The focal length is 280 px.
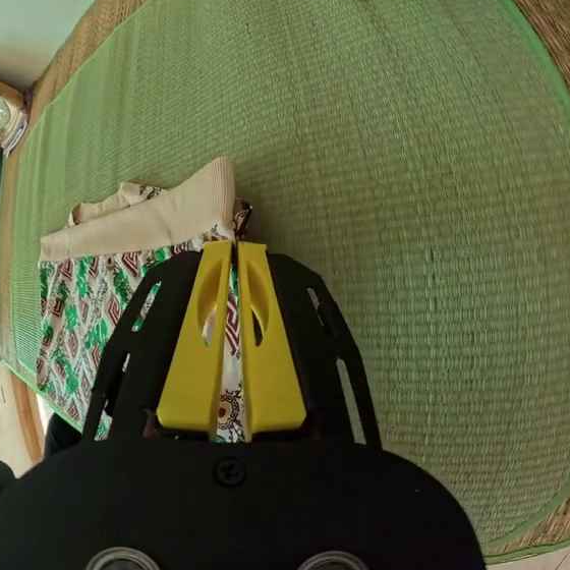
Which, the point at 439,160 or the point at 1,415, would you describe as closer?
the point at 439,160

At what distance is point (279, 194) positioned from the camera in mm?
235

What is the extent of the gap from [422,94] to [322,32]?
0.385ft

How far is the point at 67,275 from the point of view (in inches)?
16.63

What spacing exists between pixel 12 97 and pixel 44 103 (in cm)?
23.3

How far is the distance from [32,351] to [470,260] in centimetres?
93.0

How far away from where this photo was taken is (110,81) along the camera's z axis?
1.187 ft

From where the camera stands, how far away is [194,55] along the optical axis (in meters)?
0.273

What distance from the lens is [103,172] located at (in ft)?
1.203

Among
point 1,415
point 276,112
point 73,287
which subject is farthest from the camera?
point 1,415

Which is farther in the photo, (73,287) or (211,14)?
(73,287)

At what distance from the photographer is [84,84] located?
16.14 inches

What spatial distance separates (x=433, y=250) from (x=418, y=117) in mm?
98

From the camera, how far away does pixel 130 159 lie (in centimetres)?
33.3

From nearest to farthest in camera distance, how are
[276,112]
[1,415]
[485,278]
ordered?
[485,278]
[276,112]
[1,415]

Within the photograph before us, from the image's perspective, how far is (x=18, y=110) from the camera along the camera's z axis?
58.3 centimetres

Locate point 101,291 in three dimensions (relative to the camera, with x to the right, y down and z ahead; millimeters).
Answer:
(-266, 15, 362)

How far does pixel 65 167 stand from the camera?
44.1cm

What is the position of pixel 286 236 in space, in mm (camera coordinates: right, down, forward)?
(2, -40, 234)

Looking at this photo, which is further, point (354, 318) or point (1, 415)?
point (1, 415)

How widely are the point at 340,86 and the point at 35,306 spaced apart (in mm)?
797

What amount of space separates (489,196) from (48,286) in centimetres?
72.2

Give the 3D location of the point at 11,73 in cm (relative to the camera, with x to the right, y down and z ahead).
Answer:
(-90.4, -70.6, 49.0)
